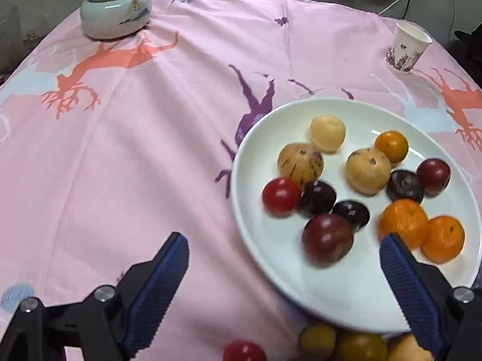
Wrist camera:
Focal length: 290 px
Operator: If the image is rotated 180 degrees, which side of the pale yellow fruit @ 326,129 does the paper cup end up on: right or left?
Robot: left
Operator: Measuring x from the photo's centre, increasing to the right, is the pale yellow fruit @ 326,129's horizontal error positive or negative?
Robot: positive
